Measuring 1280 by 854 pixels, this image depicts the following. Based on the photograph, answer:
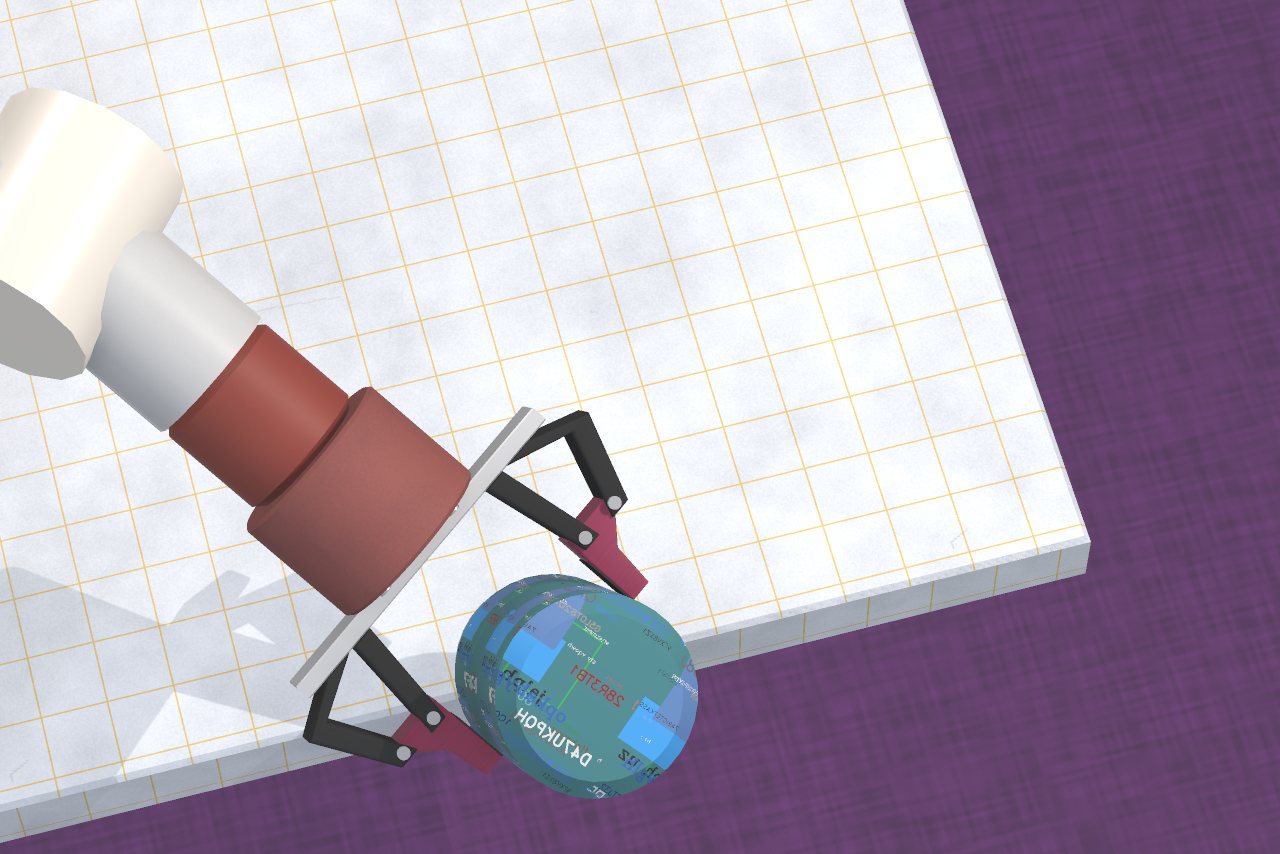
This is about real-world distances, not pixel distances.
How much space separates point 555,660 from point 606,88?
0.335 metres

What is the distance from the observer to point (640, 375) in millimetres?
1741

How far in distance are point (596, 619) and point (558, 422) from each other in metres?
0.084

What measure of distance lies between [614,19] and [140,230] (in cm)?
32.0

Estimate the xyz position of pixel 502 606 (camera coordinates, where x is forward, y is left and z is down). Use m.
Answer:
(1.589, 0.045, 0.059)

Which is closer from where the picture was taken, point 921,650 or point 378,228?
point 378,228

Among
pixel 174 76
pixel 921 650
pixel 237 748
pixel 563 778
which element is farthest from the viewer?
pixel 921 650

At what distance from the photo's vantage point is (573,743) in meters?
1.531

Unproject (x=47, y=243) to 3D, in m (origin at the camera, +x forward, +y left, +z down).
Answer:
(1.518, 0.187, -0.058)

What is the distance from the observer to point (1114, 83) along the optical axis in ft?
8.530

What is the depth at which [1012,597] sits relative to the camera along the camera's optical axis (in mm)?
2460

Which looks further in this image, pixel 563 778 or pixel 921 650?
pixel 921 650

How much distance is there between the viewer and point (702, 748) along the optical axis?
242.4cm

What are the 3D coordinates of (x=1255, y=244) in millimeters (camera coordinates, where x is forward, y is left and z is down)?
(2554, -327, -97)

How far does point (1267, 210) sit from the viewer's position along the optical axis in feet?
8.409

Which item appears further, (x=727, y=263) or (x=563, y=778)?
(x=727, y=263)

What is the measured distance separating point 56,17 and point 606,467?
357 mm

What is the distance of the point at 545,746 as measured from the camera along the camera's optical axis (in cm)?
152.9

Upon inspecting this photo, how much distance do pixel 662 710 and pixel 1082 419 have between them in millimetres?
1001

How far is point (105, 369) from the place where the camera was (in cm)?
154.6

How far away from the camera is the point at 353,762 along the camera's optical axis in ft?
7.945

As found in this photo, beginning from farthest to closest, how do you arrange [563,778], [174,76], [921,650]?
[921,650]
[174,76]
[563,778]

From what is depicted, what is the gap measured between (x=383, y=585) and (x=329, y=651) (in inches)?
1.24
